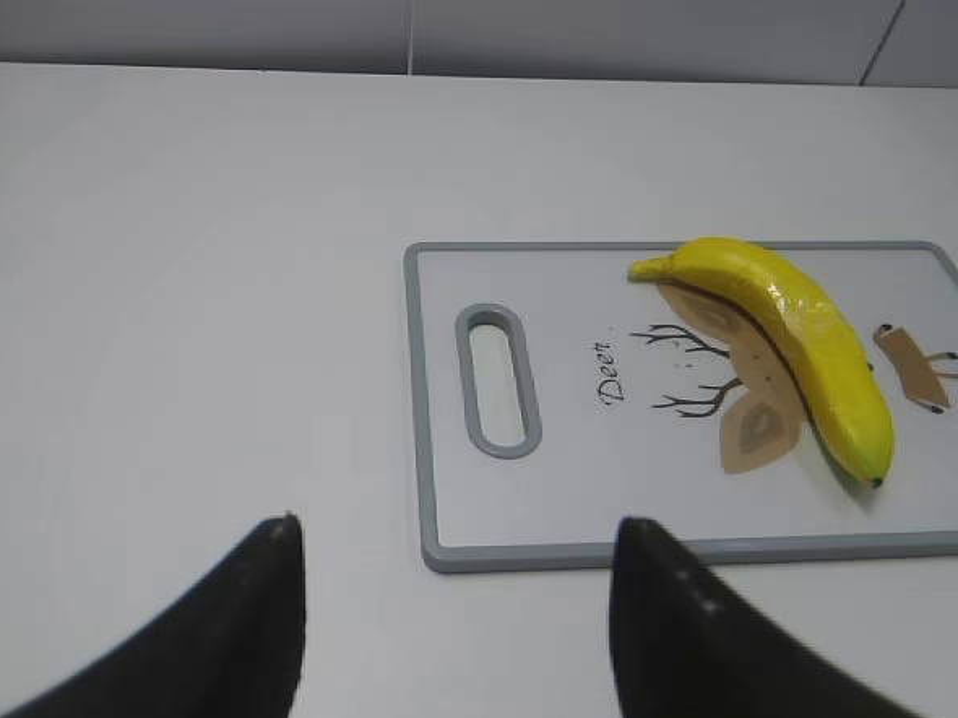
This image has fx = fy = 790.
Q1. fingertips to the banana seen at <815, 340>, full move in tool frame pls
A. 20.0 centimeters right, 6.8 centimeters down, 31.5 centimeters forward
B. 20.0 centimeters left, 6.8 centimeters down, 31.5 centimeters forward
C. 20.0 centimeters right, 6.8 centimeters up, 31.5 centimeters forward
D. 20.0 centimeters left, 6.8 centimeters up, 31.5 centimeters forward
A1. A

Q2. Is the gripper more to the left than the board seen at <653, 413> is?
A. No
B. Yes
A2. B

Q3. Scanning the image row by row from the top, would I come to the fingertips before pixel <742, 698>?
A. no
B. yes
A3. B

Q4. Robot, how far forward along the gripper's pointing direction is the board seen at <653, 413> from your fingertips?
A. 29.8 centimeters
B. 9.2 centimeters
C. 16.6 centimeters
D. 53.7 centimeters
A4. A

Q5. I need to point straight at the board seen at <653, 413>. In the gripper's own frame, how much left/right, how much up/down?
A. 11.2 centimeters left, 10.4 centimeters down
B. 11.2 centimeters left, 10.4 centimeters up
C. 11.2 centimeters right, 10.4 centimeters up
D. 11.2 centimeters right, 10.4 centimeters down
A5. D

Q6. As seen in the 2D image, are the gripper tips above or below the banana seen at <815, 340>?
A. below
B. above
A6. A

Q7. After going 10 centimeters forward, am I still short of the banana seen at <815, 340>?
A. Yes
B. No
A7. A

